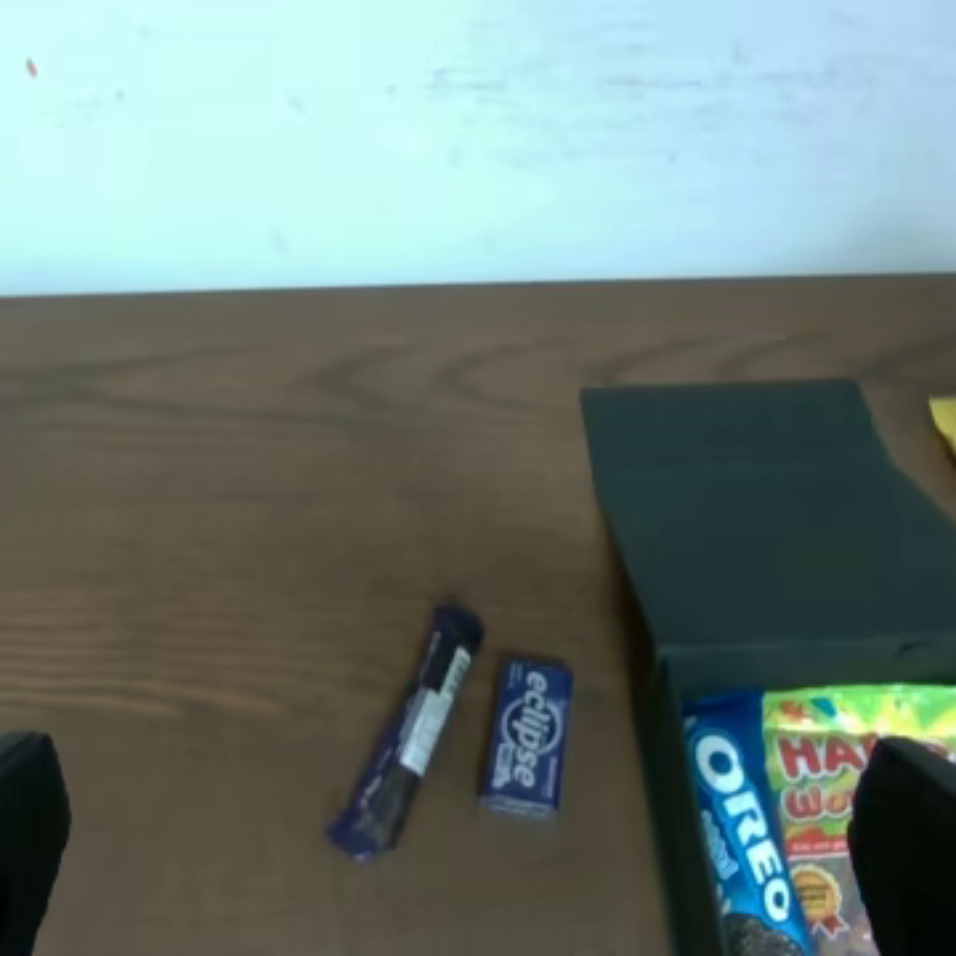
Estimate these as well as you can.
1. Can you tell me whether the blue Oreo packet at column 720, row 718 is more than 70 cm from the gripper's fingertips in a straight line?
No.
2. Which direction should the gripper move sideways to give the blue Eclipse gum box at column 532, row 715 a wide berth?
Left.
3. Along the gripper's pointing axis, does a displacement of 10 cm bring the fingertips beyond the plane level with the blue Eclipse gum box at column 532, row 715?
No.
